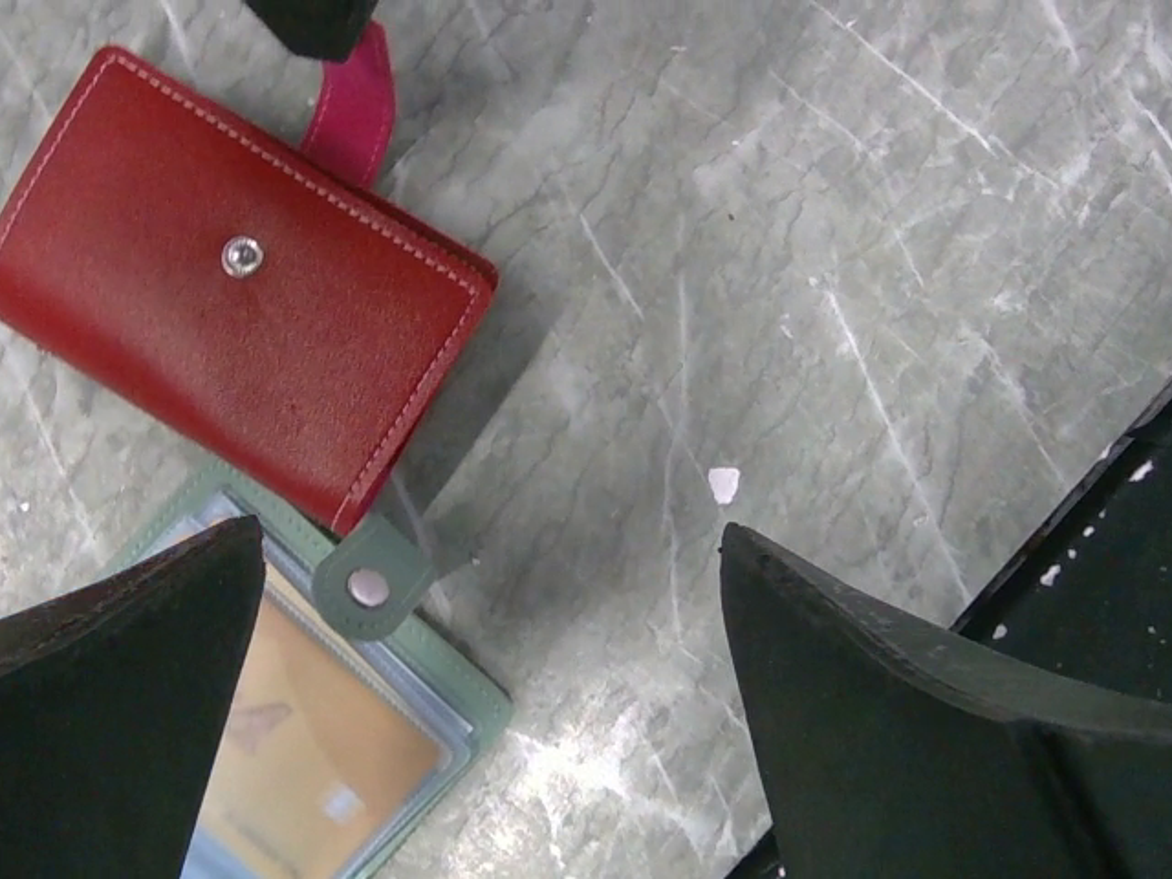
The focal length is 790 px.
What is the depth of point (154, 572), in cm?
11.1
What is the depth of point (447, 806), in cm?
20.9
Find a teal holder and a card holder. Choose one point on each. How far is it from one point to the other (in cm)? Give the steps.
Teal holder: pixel (354, 733), depth: about 19.9 cm
Card holder: pixel (233, 293), depth: about 17.8 cm
Offset across the image: about 10.9 cm
Depth offset = 19.9 - 17.8 = 2.1 cm
Total distance = sqrt(offset across the image^2 + depth offset^2) = sqrt(10.9^2 + 2.1^2) = 11.1 cm
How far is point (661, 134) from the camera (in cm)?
21.1
